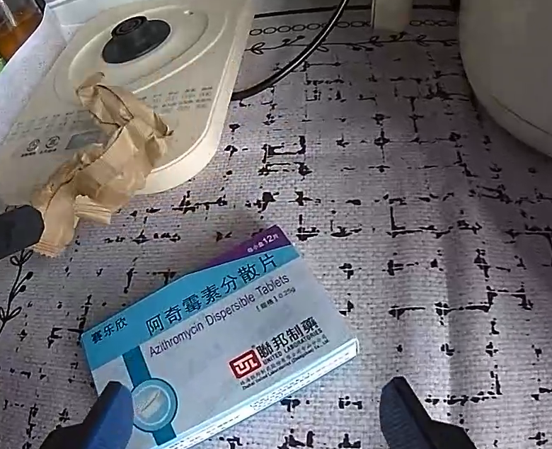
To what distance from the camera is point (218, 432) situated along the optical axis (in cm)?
16.0

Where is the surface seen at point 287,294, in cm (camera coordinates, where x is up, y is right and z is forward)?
(-2.8, 0.5, 17.1)

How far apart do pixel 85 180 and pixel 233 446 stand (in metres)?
0.132

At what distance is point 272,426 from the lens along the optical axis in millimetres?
164

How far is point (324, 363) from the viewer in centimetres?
15.8

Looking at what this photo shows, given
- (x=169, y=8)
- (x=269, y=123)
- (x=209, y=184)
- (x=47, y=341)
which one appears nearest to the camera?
(x=47, y=341)

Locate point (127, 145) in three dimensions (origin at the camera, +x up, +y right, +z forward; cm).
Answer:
(3.7, -6.7, 18.7)

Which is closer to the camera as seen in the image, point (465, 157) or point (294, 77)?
point (465, 157)

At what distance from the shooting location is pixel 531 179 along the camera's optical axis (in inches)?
8.30

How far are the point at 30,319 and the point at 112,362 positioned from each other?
0.278 ft

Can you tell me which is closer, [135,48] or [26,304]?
[26,304]

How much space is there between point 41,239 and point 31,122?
0.140 metres

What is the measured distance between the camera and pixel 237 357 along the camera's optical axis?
160 millimetres

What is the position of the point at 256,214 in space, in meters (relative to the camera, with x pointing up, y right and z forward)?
(0.005, -0.010, 0.226)

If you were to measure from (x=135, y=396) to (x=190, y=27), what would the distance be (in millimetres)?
264

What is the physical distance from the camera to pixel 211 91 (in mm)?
247

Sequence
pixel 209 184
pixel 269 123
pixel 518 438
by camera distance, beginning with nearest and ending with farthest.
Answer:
pixel 518 438, pixel 209 184, pixel 269 123

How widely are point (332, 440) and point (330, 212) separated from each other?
0.111m

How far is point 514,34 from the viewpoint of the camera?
0.176m

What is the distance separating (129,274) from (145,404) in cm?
8.3

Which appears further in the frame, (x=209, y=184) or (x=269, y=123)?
(x=269, y=123)

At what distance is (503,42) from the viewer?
187mm

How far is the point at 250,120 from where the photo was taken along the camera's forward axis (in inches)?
10.54
